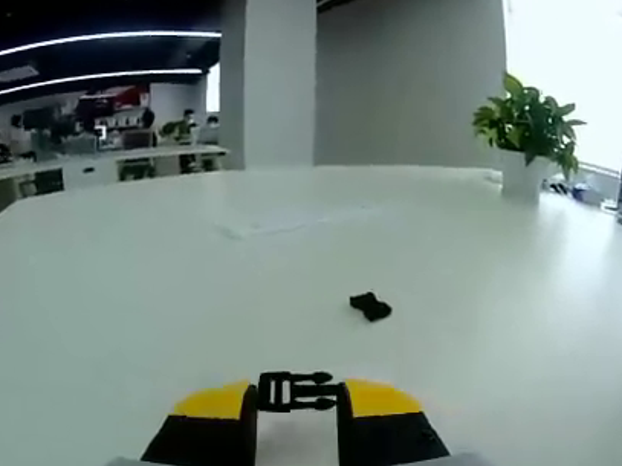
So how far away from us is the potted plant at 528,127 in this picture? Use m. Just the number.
0.75

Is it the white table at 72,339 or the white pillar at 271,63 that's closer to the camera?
white table

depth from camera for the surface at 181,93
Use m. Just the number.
4.59

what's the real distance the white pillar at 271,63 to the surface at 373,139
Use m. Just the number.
1.22

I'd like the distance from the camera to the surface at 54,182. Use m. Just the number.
1.82

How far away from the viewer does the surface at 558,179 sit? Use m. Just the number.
1.06

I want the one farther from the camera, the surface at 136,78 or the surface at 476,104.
surface at 136,78

